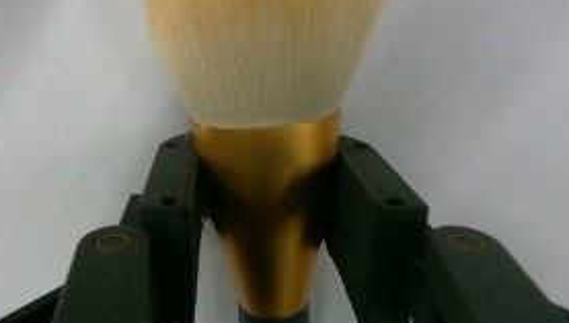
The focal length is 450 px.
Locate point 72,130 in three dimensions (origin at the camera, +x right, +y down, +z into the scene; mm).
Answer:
(-49, -7, 98)

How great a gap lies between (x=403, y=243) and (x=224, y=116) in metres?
0.033

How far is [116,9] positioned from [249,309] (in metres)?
0.070

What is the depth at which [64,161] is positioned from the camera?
0.100 meters

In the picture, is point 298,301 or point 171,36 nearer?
point 171,36

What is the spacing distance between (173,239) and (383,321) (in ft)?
0.117

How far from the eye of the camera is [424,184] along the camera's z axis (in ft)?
0.377

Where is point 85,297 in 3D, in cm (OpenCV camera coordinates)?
(-2.5, 1.7, 5.4)

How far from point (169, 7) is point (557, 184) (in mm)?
106

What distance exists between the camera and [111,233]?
68mm

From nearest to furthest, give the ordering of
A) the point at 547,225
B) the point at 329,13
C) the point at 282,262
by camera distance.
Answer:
the point at 329,13, the point at 282,262, the point at 547,225

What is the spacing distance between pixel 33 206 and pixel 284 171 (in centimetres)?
6.7

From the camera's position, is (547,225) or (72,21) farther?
(547,225)

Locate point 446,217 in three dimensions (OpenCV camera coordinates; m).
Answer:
(0.040, 0.014, 0.119)

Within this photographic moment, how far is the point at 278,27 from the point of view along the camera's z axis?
0.060 m

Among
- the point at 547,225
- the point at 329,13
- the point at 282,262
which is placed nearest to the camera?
the point at 329,13

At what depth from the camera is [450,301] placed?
5.9cm

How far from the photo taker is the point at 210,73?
0.208 feet

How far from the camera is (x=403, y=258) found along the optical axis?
0.236 feet

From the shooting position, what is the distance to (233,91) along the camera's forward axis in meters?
0.065

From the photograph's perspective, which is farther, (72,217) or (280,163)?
(72,217)

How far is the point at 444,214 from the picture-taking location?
0.119 metres

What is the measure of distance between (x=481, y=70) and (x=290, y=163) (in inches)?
2.28
